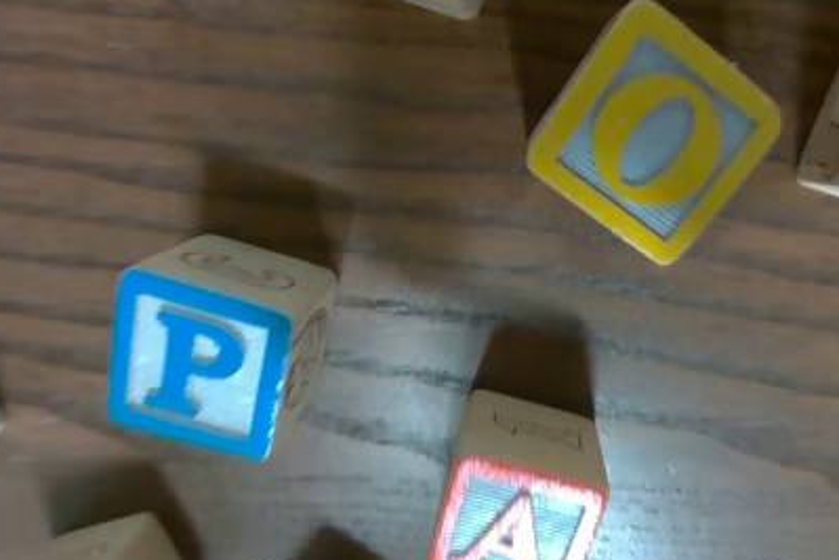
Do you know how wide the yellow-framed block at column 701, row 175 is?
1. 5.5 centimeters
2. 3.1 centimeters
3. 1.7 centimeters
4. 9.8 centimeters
2
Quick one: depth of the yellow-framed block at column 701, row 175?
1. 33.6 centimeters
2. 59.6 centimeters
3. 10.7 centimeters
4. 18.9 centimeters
3
